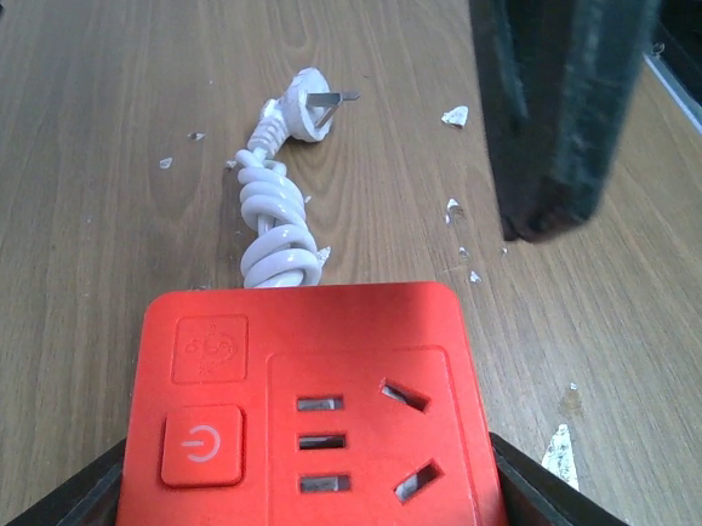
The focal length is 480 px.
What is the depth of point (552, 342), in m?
0.18
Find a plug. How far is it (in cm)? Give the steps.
Pixel: (302, 114)
Endpoints: (264, 156), (327, 82)
Size in pixels = sqrt((327 - 264)**2 + (156 - 82)**2) = 97 px
Physical size ~ 4.7 cm
Distance from the camera = focal length * physical size / size in pixels = 480 * 4.7 / 97 = 23.3 cm
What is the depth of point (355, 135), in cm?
23.9
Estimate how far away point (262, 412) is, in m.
0.08
